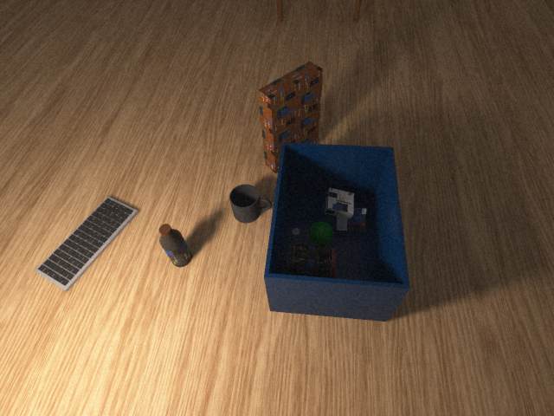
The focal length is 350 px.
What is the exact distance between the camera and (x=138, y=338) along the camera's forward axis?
88.4cm

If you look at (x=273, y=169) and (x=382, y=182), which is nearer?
(x=382, y=182)

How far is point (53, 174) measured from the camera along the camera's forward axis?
1.22m

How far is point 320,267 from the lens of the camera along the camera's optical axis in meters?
0.89

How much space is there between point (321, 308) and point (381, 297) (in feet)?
0.52

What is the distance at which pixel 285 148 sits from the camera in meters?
0.96

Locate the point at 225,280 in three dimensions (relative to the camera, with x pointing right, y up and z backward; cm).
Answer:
(-14.4, -20.2, -96.5)

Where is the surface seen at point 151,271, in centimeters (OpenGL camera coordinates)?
(-35.8, -18.2, -98.9)

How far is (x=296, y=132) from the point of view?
1.11 metres

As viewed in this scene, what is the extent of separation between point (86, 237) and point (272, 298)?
2.033 feet

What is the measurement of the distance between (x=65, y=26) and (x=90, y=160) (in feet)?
3.50

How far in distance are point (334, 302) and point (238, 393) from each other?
30.7 centimetres

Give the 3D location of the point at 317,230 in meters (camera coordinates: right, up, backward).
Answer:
(0.106, -0.060, -0.907)

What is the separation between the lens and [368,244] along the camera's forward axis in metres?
1.01

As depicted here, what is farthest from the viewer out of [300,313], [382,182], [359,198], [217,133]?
[217,133]

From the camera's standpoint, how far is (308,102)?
3.450 ft

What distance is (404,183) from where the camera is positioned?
1134 mm

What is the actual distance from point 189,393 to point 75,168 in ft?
2.88

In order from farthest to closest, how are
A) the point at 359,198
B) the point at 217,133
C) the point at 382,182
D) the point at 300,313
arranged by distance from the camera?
1. the point at 217,133
2. the point at 359,198
3. the point at 382,182
4. the point at 300,313

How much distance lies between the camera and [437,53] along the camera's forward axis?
1.54 metres

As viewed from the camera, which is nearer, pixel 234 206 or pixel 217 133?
pixel 234 206

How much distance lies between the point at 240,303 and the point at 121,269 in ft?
1.20
